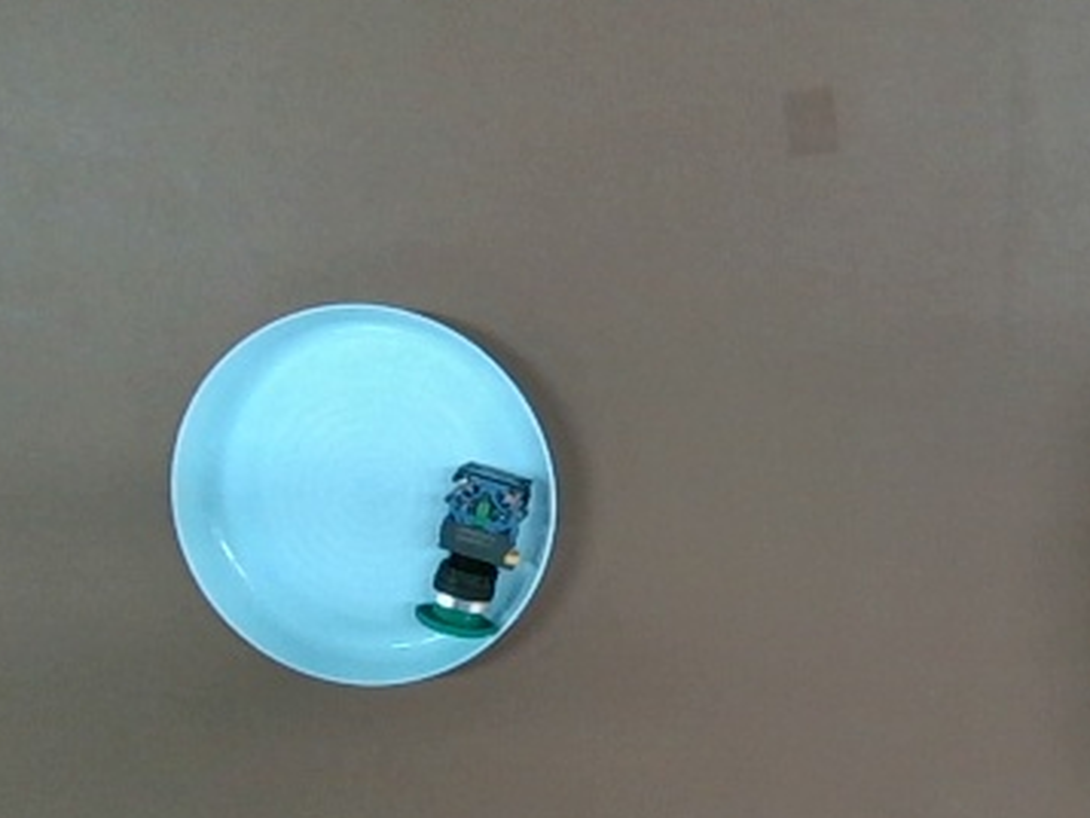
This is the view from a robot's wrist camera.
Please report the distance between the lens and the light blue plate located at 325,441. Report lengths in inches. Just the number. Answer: 22.5
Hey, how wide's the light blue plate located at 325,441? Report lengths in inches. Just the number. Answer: 7.2
